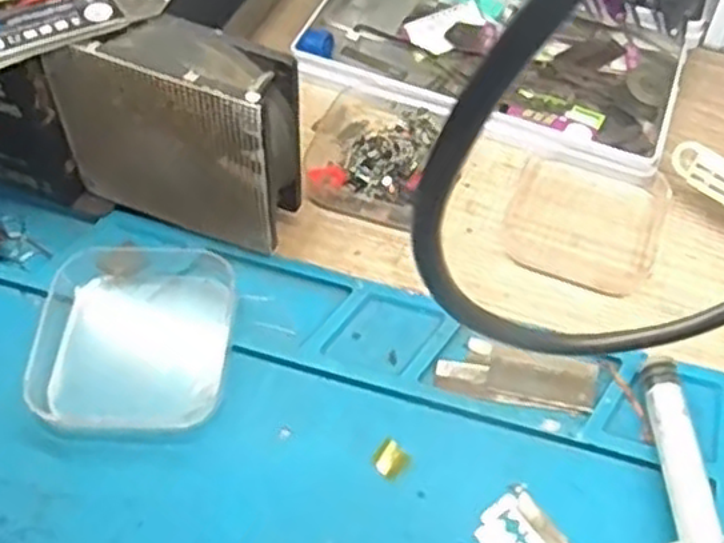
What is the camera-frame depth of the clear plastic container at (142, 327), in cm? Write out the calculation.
Edges: (33, 339), (230, 338)
True span across the view: about 6.8 cm
Span in pixels = sqrt((230 - 33)^2 + (339 - 338)^2) = 197 px
Focal length: about 840 px
Distance = focal length * true span / span in pixels = 840 * 6.8 / 197 = 29.0 cm
